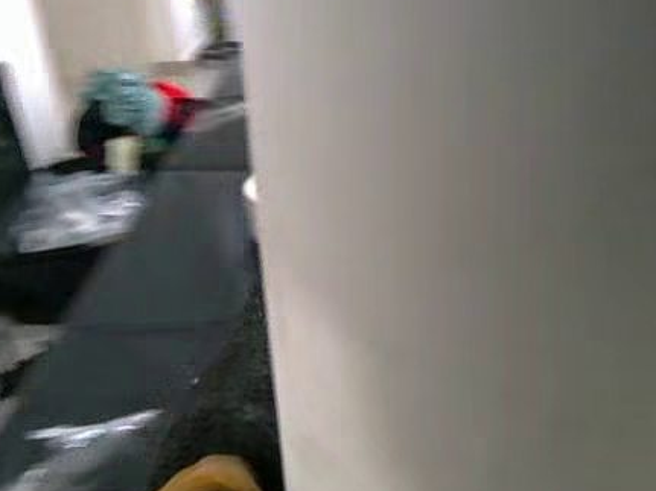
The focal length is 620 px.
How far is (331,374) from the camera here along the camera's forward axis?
65mm

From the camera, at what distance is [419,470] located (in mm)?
66

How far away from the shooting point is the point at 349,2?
48mm

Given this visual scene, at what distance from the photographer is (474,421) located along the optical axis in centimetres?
6.0

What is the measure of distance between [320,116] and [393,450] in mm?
36

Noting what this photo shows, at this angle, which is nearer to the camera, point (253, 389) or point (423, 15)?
point (423, 15)

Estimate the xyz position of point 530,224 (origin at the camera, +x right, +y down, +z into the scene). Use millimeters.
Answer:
(17, -2, 49)

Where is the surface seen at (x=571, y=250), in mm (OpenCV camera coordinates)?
(20, 0, 49)

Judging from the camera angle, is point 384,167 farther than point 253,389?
No

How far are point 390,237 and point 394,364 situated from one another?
14 mm

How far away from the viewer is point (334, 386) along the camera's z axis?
6.5 centimetres

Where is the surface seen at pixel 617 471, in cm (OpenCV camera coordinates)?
(2.9, 2.3, 6.0)

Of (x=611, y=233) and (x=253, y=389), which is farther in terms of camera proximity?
(x=253, y=389)

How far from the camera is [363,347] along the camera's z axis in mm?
61

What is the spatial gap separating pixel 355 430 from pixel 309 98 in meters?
0.035

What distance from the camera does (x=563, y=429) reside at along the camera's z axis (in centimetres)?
5.8

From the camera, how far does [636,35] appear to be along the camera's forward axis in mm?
42

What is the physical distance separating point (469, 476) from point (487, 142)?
36 mm

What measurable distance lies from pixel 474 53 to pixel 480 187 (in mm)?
11

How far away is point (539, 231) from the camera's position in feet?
0.162
